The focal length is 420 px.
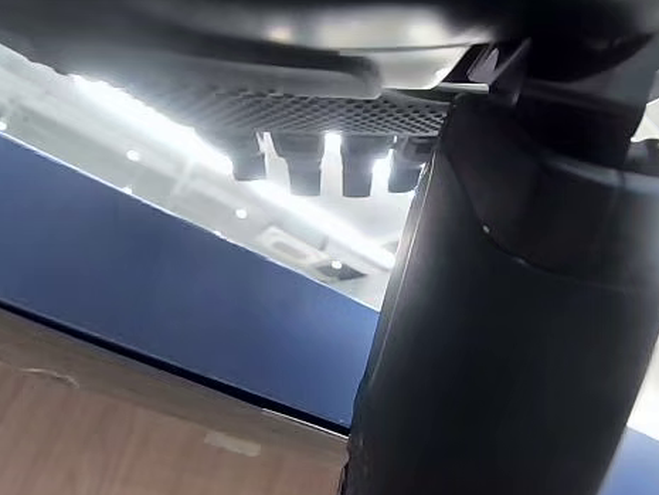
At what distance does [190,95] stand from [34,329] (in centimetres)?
6.6

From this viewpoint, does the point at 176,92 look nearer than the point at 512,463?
No

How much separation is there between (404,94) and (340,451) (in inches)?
4.30

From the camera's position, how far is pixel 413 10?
42mm

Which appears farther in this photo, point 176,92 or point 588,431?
point 176,92

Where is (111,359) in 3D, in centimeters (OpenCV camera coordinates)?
(-5.2, 2.7, 10.5)

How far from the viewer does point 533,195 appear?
0.040 meters

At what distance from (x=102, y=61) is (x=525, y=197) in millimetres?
50

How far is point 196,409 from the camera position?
0.130 meters

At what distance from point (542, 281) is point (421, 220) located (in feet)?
0.056

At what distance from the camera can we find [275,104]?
2.99 inches

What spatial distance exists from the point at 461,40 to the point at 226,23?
0.025 meters

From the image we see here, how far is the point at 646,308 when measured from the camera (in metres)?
0.040

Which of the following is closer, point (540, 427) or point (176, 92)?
point (540, 427)

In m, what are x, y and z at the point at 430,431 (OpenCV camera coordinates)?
(0.012, 0.023, 0.050)

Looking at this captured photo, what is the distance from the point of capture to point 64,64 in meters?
0.054

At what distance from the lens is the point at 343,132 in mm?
94

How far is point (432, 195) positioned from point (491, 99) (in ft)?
0.041

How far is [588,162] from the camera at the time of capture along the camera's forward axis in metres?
0.042

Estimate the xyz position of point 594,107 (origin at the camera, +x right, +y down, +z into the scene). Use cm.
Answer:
(2.8, -1.5, 4.2)

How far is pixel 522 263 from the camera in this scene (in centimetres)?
4.2
